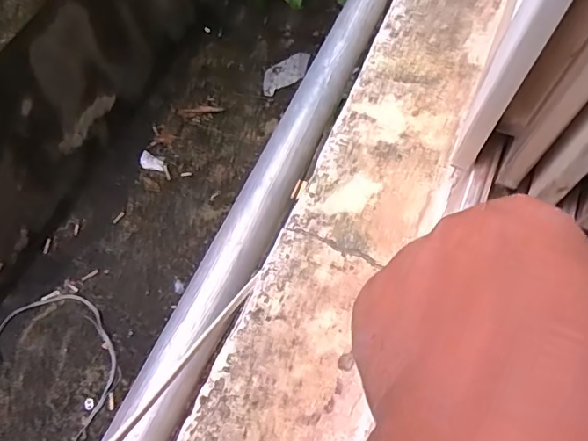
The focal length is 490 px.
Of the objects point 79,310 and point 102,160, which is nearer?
point 79,310

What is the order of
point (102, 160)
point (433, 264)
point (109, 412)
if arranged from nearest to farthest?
point (433, 264) < point (109, 412) < point (102, 160)

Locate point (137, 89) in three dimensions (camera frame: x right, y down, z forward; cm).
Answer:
(-49.4, -41.5, 155.9)

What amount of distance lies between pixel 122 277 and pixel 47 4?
2.255 feet

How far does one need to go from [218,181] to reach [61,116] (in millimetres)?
443

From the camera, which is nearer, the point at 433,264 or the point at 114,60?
the point at 433,264

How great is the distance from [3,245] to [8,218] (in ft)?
0.285

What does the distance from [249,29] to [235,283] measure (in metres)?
1.438

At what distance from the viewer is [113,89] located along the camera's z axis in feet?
4.726

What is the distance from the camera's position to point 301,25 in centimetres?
182.6

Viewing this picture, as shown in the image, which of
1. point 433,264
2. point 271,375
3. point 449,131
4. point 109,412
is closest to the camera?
point 433,264

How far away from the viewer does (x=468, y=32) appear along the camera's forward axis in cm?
37.8

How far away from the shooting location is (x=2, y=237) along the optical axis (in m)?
1.200

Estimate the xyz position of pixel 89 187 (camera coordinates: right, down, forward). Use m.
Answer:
(-0.559, -0.090, 1.348)

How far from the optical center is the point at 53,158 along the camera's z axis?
126.4 centimetres

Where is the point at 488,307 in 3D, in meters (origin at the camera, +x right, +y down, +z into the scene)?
(0.048, 0.022, 0.123)

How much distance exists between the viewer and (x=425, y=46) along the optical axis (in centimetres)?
38.1

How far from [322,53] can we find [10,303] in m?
1.028

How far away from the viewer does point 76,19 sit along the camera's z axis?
4.090ft

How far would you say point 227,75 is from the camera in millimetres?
1656

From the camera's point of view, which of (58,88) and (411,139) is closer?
(411,139)

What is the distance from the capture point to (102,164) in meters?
1.399

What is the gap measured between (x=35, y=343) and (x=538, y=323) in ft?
4.397
